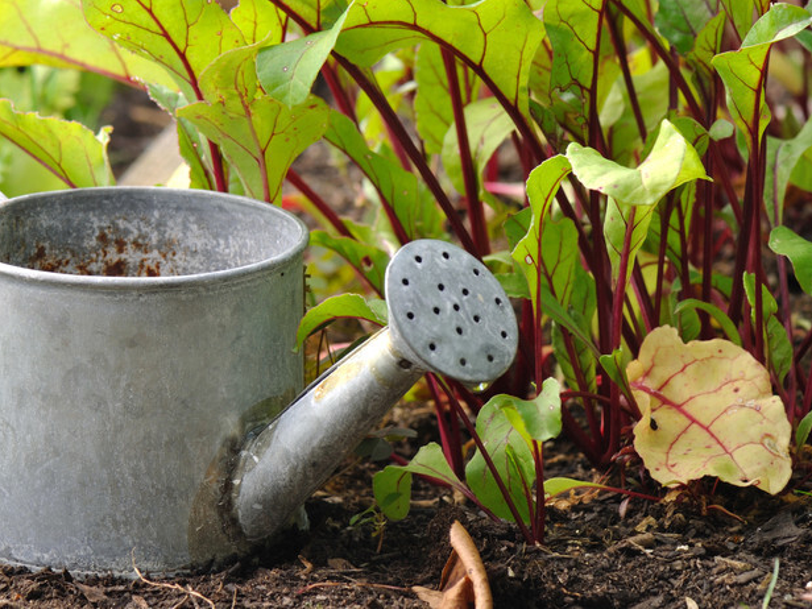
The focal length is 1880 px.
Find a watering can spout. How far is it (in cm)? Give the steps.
Location: (376, 377)
Edge pixels: (237, 514), (489, 272)
Size in pixels = √((489 − 237)² + (514 − 272)²) = 349 px
True size ≈ 12.3 cm
Depth = focal length × true size / size in pixels = 1880 × 12.3 / 349 = 66.3 cm
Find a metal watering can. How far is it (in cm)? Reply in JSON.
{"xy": [156, 365], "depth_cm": 67.5}
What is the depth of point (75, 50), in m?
0.810
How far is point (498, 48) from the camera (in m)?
0.695
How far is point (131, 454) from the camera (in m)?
0.682
